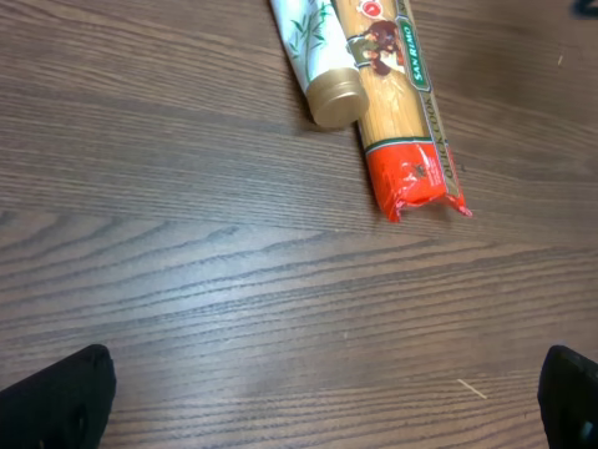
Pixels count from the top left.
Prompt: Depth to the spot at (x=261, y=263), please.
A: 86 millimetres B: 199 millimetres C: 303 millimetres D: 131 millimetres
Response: C

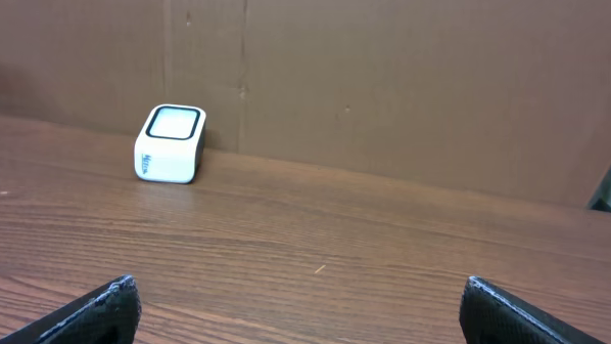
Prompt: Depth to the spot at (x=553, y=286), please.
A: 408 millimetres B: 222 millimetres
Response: A

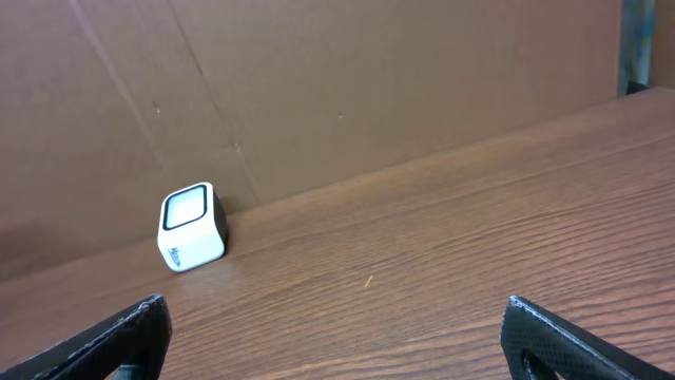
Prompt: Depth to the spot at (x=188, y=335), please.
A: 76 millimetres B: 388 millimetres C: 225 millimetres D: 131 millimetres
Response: B

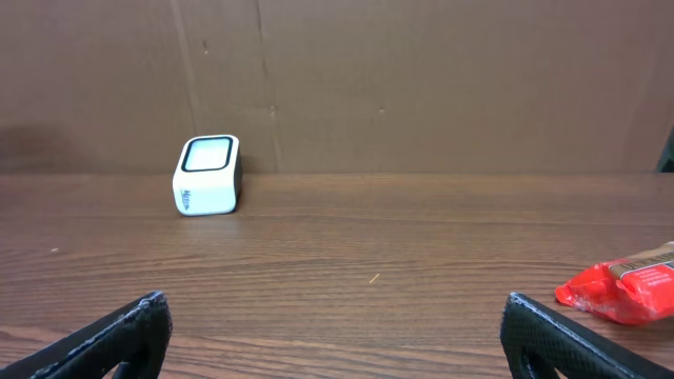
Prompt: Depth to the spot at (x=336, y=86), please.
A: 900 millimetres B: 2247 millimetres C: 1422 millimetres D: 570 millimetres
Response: D

